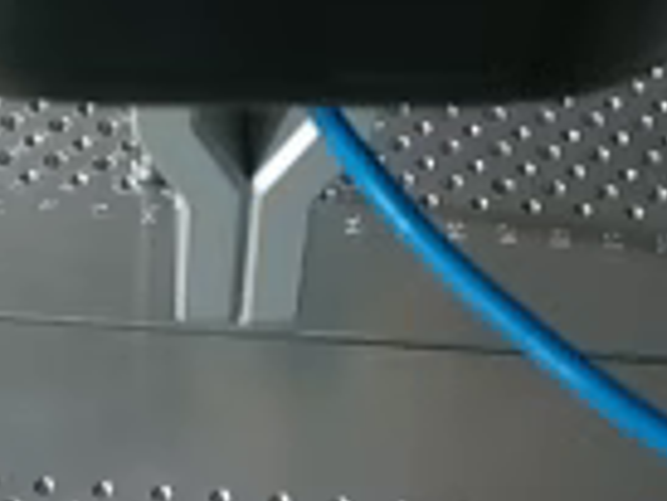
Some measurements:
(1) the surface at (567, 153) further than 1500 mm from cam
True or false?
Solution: false
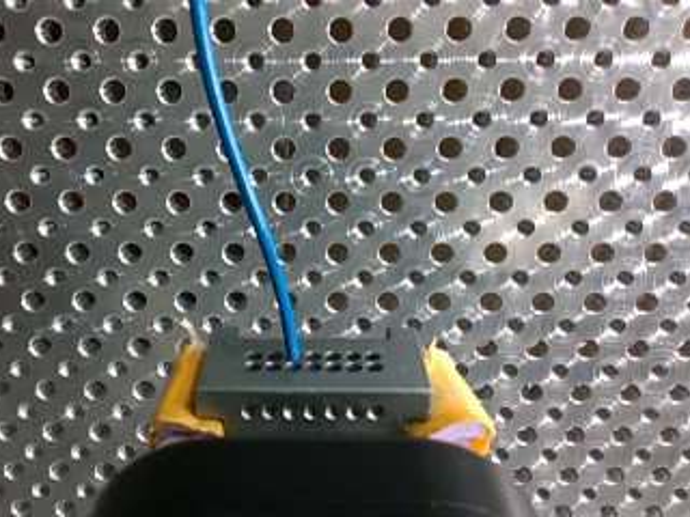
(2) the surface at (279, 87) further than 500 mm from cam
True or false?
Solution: false
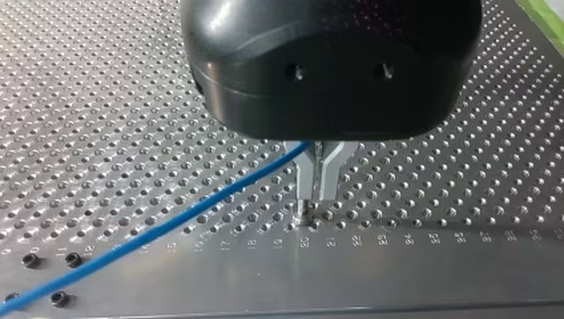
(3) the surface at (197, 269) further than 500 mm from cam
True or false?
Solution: false
